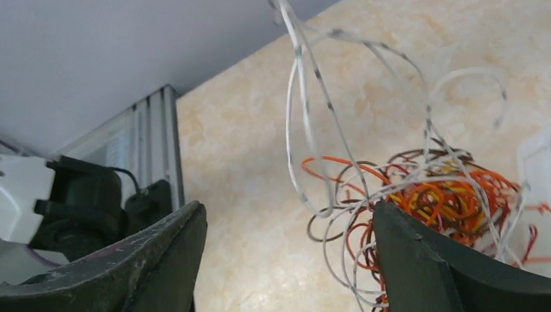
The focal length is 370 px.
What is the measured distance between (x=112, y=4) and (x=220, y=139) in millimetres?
252

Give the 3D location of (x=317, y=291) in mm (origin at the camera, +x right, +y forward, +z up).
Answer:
(39, 333, -124)

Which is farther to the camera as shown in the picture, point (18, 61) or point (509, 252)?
point (18, 61)

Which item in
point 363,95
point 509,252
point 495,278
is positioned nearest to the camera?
point 495,278

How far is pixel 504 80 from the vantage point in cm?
35.3

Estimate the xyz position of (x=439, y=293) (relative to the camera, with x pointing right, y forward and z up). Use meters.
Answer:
(0.037, 0.080, -0.031)

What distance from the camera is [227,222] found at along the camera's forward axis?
42.9cm

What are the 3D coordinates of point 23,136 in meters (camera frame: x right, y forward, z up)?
(-0.437, 0.667, 0.033)

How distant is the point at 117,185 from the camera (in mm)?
387

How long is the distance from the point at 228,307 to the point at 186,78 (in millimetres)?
417

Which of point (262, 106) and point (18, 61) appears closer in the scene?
point (262, 106)

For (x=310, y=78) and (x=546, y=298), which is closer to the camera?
(x=546, y=298)

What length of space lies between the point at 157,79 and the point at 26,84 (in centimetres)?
19.4

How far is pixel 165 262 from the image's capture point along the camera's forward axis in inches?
4.11

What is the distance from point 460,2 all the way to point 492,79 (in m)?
0.14

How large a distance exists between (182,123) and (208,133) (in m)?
0.07

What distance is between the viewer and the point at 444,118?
14.28 inches

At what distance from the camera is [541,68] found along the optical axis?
0.34 m

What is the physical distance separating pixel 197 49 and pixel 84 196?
344 mm

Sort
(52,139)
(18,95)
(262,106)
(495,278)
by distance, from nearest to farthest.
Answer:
(495,278) → (262,106) → (18,95) → (52,139)

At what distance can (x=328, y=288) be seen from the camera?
32.9cm

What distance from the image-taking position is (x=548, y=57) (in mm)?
343

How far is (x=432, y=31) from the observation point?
433mm
